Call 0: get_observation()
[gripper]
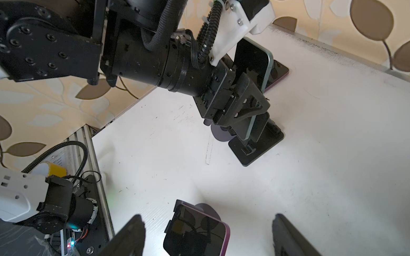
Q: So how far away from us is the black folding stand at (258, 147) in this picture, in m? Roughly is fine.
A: around 0.40 m
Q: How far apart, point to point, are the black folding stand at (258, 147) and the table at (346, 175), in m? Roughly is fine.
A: around 0.16 m
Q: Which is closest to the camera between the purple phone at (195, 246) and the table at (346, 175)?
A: the purple phone
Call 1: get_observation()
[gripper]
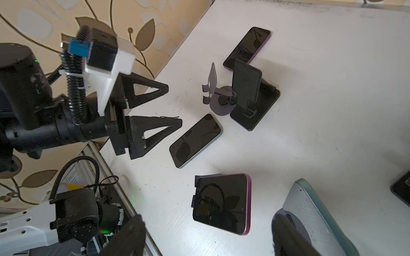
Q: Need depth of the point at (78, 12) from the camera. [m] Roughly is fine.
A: around 0.47 m
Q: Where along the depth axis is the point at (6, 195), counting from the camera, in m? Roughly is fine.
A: around 0.56 m
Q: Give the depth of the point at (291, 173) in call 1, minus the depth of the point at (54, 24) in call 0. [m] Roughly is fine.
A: 0.21 m
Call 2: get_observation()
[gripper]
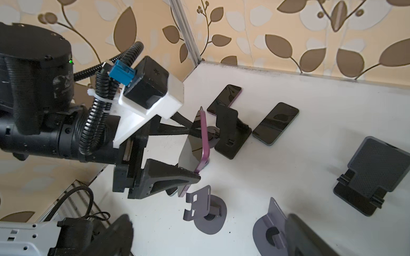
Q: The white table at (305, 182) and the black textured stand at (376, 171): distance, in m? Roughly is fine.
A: around 0.13 m
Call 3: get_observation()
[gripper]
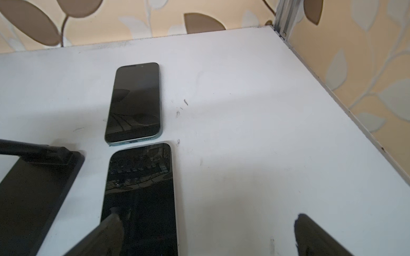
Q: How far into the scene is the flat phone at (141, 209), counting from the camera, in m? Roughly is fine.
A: around 0.18 m
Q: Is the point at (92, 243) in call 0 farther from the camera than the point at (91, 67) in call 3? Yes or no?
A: yes
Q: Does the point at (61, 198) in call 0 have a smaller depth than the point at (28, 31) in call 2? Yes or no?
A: no
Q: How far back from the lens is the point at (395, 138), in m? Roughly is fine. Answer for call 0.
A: around 0.33 m
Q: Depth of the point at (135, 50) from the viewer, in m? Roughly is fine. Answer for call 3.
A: around 0.36 m
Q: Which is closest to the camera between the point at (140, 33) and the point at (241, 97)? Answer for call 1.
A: the point at (241, 97)
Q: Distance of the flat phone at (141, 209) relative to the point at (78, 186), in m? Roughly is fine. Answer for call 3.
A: around 0.08 m
